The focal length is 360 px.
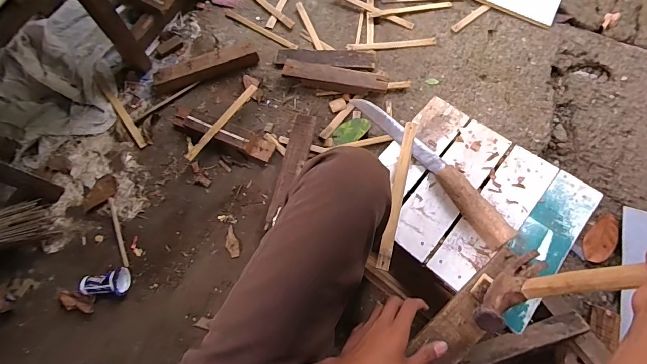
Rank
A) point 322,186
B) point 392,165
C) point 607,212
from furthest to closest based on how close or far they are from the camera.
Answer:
point 607,212 → point 392,165 → point 322,186

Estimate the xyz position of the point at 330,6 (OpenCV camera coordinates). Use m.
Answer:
(0.023, -0.595, 1.234)

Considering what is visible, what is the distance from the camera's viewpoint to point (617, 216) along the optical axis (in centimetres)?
96.9

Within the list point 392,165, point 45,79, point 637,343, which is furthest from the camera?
point 45,79

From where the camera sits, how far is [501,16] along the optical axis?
3.926 feet

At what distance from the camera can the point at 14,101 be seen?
40.94 inches

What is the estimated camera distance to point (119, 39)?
1.03 metres

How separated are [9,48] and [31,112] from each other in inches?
7.71

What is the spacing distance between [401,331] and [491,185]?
0.32m

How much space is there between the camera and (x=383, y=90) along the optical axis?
105.2 cm

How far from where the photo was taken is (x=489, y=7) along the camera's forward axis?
1.21m

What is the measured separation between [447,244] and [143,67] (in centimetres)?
104.2

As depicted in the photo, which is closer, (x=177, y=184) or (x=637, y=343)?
(x=637, y=343)

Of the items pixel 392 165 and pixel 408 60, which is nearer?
pixel 392 165

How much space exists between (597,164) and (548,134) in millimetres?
159

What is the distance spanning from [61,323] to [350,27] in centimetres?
116.9

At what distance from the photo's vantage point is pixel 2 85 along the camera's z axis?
3.445 feet

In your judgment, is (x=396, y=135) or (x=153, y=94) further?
(x=153, y=94)

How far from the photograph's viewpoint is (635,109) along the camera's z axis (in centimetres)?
108.4

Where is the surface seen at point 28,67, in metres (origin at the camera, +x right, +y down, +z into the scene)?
(-0.873, -0.340, 1.076)

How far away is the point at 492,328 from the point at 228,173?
78.5 centimetres

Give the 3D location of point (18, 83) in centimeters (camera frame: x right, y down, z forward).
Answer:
(-89.2, -28.9, 106.6)

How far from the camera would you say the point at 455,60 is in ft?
3.72
